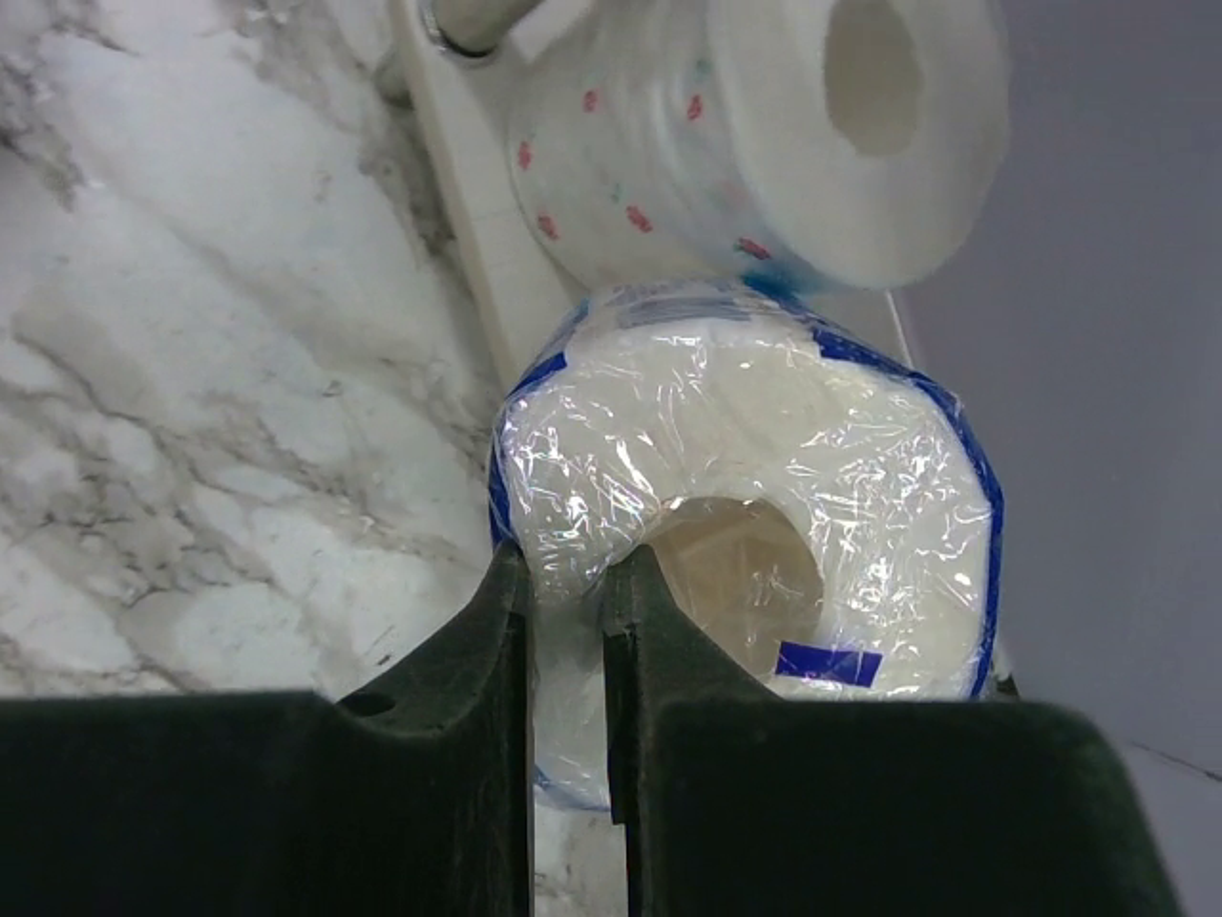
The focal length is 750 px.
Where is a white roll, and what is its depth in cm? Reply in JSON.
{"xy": [808, 144], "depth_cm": 18.6}
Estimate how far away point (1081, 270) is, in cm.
37.4
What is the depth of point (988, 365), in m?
0.45
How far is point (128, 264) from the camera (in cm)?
26.2
